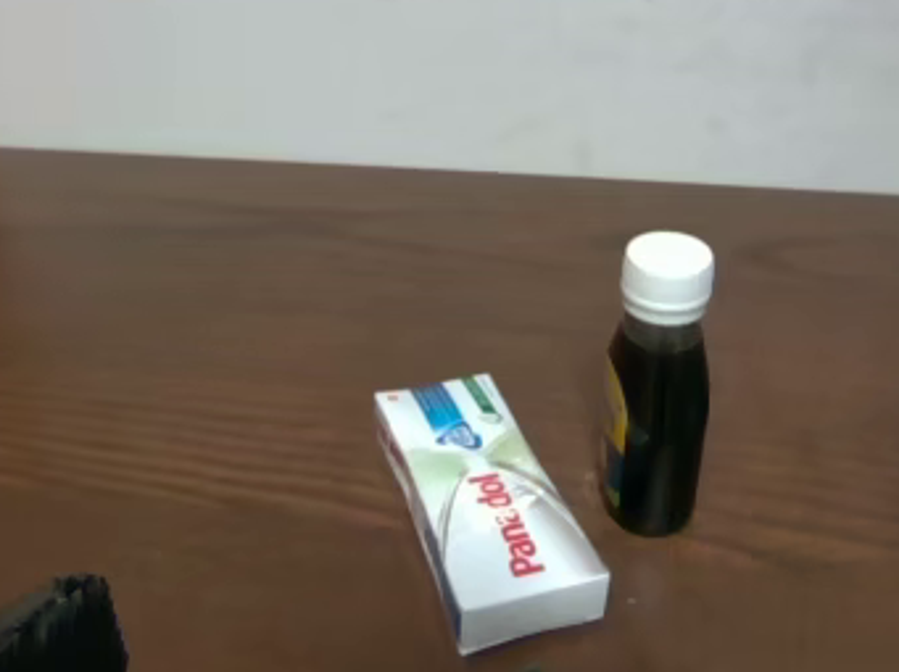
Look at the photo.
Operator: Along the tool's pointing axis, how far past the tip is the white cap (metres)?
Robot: 0.185
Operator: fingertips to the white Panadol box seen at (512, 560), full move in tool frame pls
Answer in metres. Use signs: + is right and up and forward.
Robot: [0.003, -0.121, 0.142]
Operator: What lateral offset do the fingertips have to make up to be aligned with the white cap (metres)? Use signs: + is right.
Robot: 0.053
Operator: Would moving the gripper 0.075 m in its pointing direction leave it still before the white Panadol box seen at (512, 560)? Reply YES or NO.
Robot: YES
